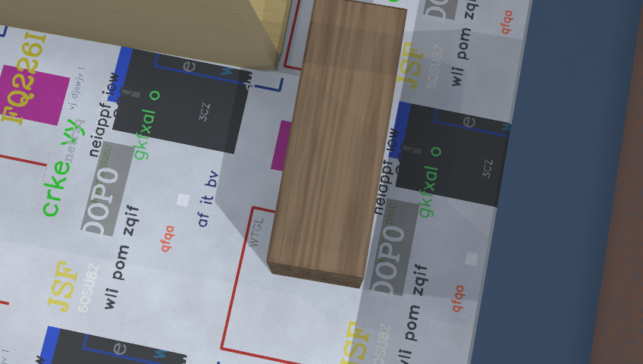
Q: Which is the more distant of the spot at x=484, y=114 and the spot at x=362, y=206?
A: the spot at x=484, y=114
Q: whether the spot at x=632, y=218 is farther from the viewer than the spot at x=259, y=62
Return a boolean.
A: true
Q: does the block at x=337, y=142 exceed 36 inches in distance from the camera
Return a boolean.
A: false
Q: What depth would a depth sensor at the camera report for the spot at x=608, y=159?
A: around 48.3 inches
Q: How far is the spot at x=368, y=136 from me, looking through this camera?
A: around 17.9 inches
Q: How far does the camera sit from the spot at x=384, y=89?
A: around 18.1 inches
